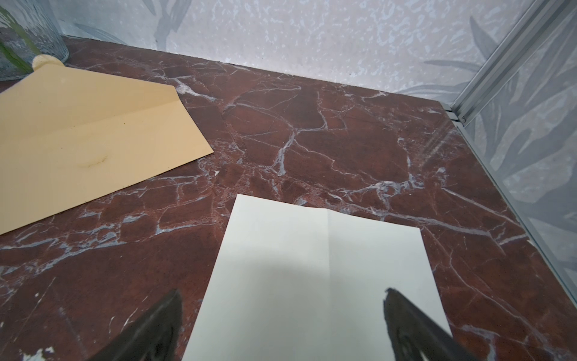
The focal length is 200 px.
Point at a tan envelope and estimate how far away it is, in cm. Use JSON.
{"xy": [87, 137], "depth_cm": 22.8}
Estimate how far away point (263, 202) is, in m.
0.205
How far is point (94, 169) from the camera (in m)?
0.204
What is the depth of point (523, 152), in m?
0.307
